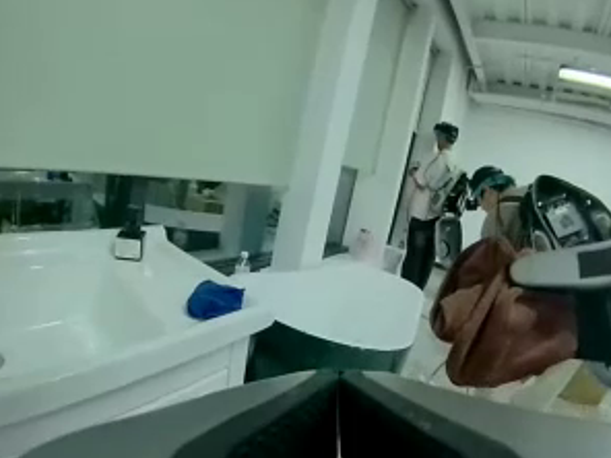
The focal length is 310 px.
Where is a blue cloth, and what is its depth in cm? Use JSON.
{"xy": [211, 298], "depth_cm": 56.4}
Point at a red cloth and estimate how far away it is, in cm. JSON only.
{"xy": [504, 331], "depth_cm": 20.9}
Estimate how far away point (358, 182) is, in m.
2.528
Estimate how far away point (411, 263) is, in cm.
282.9
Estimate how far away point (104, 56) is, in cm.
71.7
